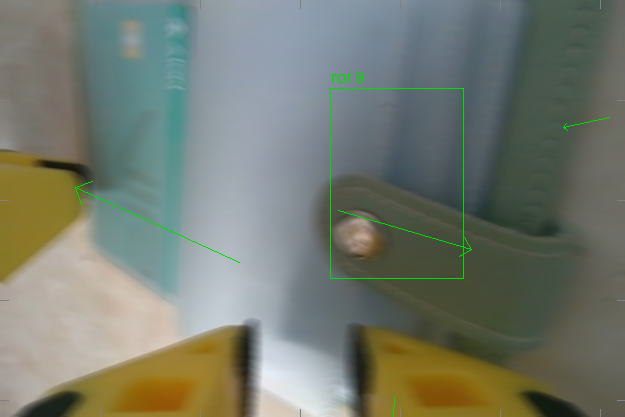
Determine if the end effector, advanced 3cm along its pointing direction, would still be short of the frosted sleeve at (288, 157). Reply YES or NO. NO.
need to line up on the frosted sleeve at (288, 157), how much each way Left by 0.3cm, up by 3.6cm.
